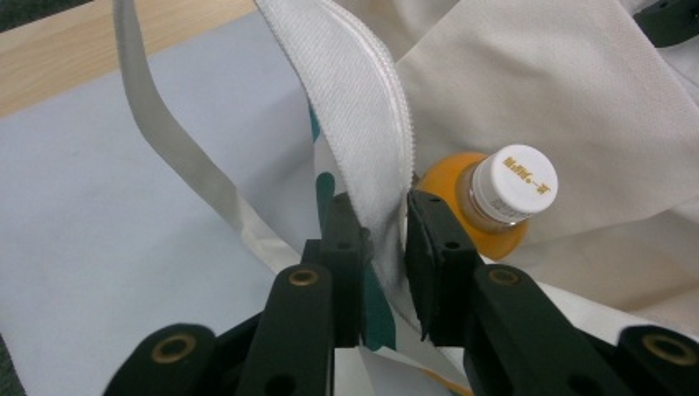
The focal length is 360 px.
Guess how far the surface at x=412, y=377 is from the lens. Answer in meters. 0.274 meters
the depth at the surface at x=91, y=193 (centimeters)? 27.9 centimeters
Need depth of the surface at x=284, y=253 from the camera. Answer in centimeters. 27.7 centimeters
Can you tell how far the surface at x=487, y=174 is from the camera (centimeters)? 14.9 centimeters
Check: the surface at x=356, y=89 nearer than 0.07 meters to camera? no
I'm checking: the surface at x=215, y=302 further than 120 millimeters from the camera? yes
